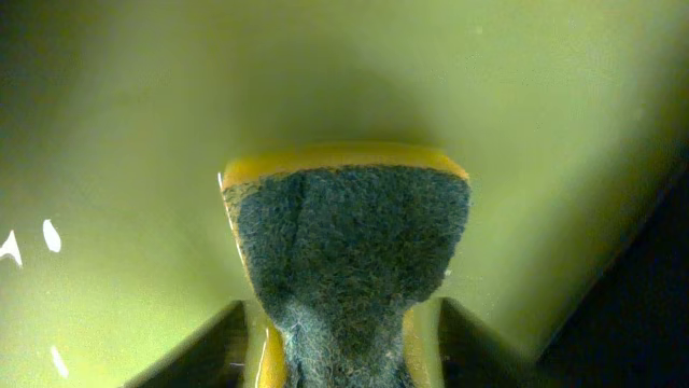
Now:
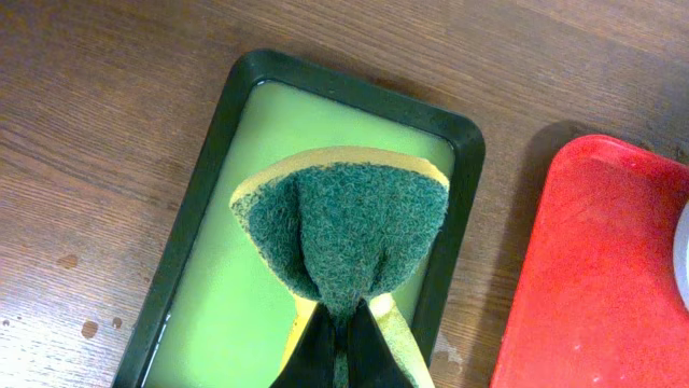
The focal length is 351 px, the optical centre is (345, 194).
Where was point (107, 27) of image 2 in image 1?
out of view
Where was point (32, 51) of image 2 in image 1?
out of view
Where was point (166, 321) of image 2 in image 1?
out of view
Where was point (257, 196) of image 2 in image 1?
moved
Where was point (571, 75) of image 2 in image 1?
out of view
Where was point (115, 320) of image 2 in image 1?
out of view
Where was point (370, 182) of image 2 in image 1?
moved
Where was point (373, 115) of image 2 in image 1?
out of view
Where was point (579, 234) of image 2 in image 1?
out of view
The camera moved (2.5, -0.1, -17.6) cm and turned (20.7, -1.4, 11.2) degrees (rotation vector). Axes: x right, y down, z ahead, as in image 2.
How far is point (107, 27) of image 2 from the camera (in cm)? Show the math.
Match in image 1: out of view, so can't triangulate
Depth ≈ 27.5 cm
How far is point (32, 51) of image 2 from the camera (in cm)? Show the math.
Match in image 1: out of view, so can't triangulate
Depth ≈ 26.6 cm
